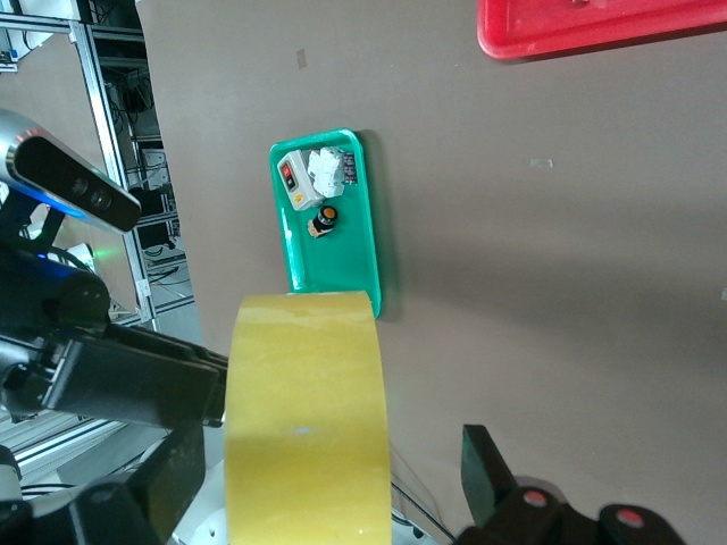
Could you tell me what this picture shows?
It shows a robot workspace seen from above, with a green tray of small items on a greyish-brown surface, a large yellow object in front, a red container at the top and robot equipment around the edges.
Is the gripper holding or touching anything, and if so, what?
A large yellow object with a curved top
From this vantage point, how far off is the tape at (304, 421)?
around 5.3 inches
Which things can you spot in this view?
There's a green tray with a few small items in it, part of a red tray or bin, a big yellow object, black robot parts, a silver camera-like device and a metal frame with cables.
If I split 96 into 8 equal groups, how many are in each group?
Each group has 12, because 96 divided by 8 is 12.
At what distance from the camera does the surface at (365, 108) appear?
around 27.7 inches
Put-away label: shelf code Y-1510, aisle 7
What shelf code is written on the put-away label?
Y-1510
